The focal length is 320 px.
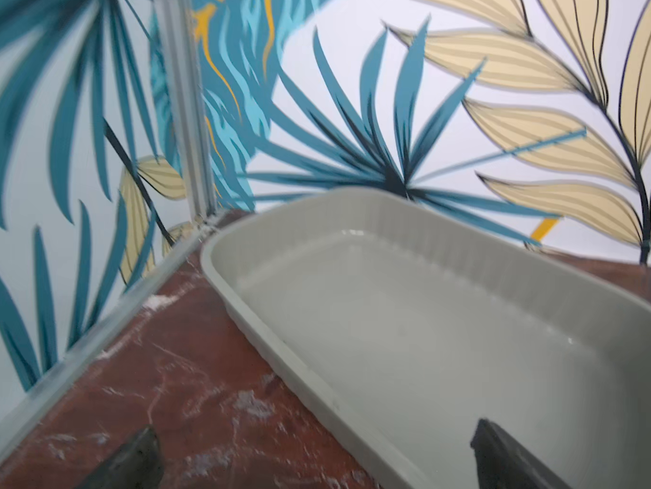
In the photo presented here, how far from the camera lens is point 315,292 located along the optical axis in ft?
1.14

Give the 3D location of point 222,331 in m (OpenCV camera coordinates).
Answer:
(-0.096, 0.076, 0.293)

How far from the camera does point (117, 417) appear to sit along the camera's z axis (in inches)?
8.67

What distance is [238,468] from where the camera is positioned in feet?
0.66

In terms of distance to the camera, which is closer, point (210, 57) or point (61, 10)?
point (61, 10)

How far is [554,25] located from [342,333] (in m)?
0.40

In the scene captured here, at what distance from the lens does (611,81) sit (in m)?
0.39

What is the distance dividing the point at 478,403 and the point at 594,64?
38.8 centimetres

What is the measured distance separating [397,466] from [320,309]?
0.18 meters

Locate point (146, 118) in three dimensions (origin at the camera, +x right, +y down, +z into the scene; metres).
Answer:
(-0.223, -0.146, 0.397)

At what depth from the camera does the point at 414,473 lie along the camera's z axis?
5.86 inches

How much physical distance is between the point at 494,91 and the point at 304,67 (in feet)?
0.79

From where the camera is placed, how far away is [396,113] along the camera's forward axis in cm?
43.6

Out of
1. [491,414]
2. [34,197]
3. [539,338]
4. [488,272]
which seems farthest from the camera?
[488,272]

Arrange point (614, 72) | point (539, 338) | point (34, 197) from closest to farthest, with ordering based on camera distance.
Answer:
point (34, 197) < point (539, 338) < point (614, 72)

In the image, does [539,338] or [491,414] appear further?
[539,338]

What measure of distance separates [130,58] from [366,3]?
0.28 metres

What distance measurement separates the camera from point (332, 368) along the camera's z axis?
268mm

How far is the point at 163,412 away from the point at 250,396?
0.203 feet

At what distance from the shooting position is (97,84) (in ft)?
1.06

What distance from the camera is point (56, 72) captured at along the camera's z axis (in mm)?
277

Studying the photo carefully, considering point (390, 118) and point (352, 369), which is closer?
point (352, 369)

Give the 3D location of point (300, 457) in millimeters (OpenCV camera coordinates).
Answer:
(-17, 133, 209)
